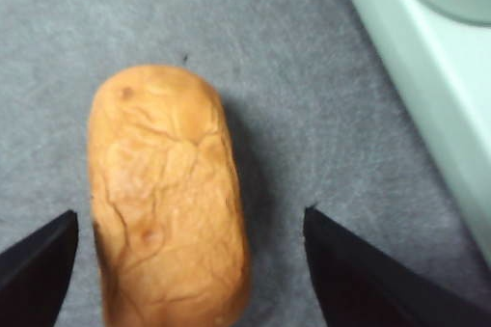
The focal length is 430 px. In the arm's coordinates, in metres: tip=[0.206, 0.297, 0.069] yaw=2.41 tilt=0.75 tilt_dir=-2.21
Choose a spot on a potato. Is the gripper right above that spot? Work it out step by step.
Potato: at (168, 207)
Spot straight below the gripper: (193, 223)
Error right in the picture: about -0.007 m
Error up in the picture: about 0.003 m
Picture right, in the arm's axes = (cos(yaw), sin(yaw)) = (cos(2.41), sin(2.41)) = (-0.744, 0.668)
Picture up, in the arm's axes = (-sin(yaw), cos(yaw)) = (-0.668, -0.744)
Move = error right * picture right + error up * picture up = -0.007 * (-0.744, 0.668) + 0.003 * (-0.668, -0.744) = (0.003, -0.007) m
Goal = tip + move = (0.206, 0.297) + (0.003, -0.007) = (0.209, 0.290) m
Distance to move = sqrt(0.003^2 + (-0.007)^2) = 0.008 m
Lined up (within 0.02 m)? 0.008 < 0.02, so yes
